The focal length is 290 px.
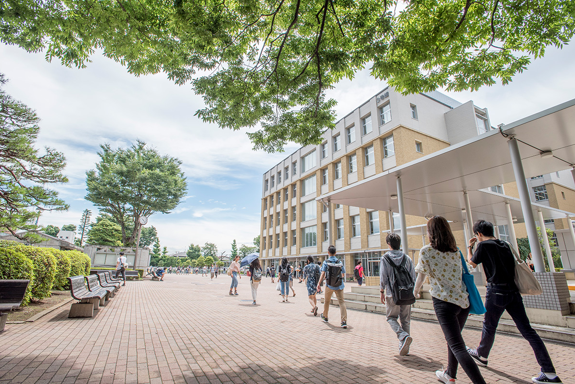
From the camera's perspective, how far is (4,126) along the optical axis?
374 inches

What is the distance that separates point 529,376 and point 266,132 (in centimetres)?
640

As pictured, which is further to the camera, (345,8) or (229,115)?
(229,115)

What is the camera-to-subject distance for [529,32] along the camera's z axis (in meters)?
4.71

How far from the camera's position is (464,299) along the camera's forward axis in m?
2.91

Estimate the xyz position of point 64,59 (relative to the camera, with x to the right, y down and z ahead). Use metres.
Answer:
(-3.91, -2.32, 5.02)

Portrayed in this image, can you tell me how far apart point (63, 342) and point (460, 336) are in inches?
212

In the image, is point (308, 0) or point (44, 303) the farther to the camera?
point (44, 303)

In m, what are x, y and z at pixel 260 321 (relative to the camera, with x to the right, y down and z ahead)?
(-0.64, 3.05, 6.77)

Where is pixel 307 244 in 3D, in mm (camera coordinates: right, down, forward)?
(2619, 6723, 36944)

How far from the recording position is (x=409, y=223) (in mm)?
25069

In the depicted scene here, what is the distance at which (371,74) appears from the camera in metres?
5.35

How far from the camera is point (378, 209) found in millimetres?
14651

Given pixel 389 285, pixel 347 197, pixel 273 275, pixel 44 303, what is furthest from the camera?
pixel 273 275

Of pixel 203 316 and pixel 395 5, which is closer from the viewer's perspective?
pixel 395 5

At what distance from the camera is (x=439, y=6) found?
4.81 metres

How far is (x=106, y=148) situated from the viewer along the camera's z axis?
27.7m

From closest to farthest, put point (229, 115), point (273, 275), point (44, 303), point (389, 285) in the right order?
point (389, 285)
point (229, 115)
point (44, 303)
point (273, 275)

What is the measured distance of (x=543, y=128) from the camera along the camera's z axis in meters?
6.25

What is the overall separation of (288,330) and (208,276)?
36.7m

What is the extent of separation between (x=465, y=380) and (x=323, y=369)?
5.20 ft

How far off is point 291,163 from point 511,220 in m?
30.5

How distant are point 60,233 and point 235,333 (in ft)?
177
